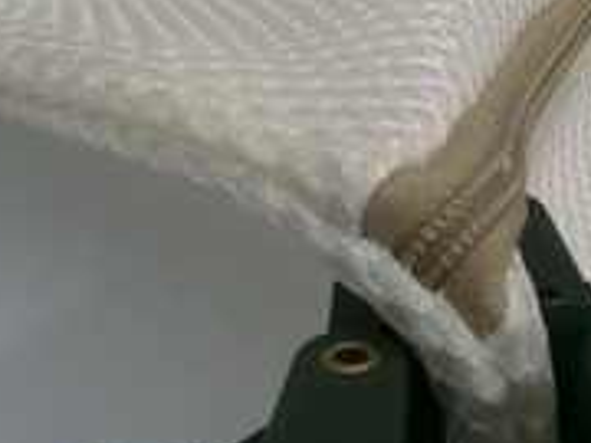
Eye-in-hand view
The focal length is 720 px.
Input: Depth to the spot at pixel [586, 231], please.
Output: 14.7 centimetres.
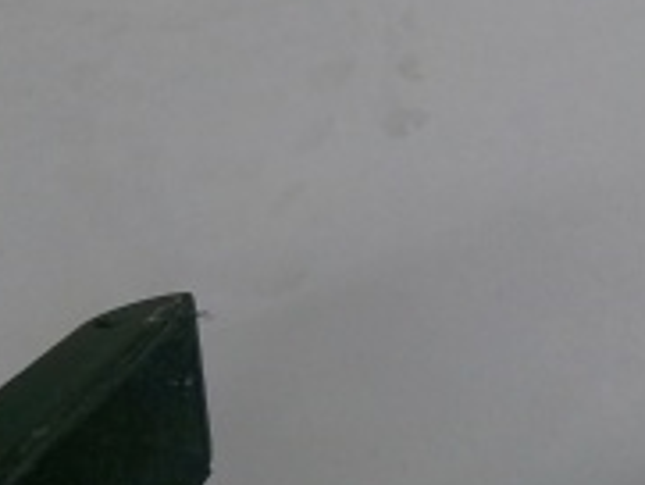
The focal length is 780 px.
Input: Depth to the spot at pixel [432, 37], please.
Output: 22.0 centimetres.
